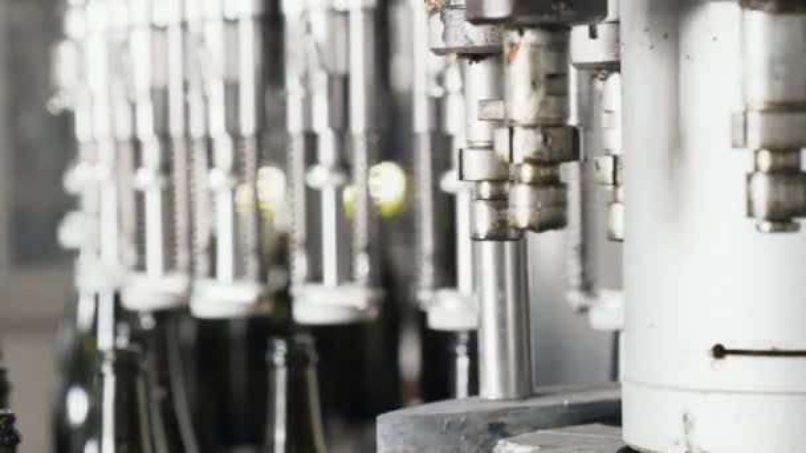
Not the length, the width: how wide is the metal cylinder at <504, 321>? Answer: Probably around 0.03 meters.
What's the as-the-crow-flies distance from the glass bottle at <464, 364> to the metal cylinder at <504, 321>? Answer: I'd say 0.52 meters.
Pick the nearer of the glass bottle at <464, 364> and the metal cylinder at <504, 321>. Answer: That would be the metal cylinder.
